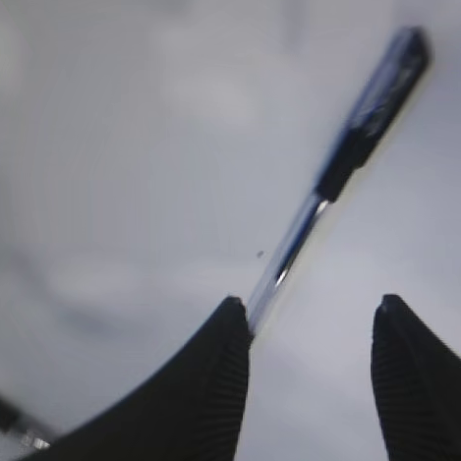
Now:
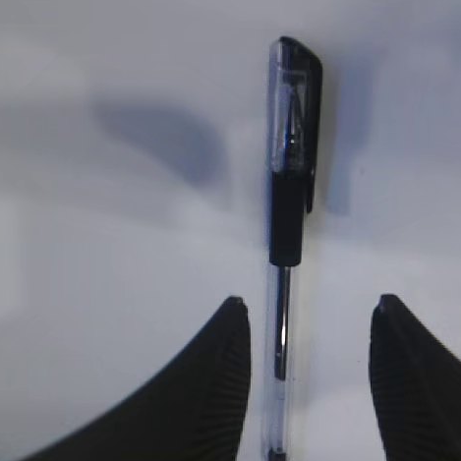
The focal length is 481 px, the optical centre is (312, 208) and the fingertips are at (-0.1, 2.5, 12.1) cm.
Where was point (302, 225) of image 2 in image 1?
[350, 175]
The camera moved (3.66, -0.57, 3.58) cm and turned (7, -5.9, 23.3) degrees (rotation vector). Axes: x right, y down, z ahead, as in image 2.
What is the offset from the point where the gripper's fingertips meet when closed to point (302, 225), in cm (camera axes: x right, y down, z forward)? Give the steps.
In image 1: (350, 175)
Lens distortion: small
With the camera's turn undone = (350, 175) rotated by (-7, 5.9, -23.3) degrees = (394, 210)
Shift in x = 394 - 302 = 92 px
Pixels from centre = 394 - 312 = 82 px
Depth = (focal length · move right - pixels from centre · move ahead) / shift = (481 · 3.66 - 82 · 3.58) / 92 = (1760.46 - 293.56) / 92 = 1466.9 / 92 = 15.9 cm
Right of the camera = (x - centre x) · depth / focal length = (302 - 312) · 15.9 / 481 = -0.3 cm
Down from the camera = (y - centre y) · depth / focal length = (225 - 208) · 15.9 / 481 = 0.6 cm
From the fingertips = (right, down, depth) - fingertips = (-0.3, 0.6, 15.9) - (-0.1, 2.5, 12.1) = (-0.2, -1.9, 3.8) cm
Between the fingers? no
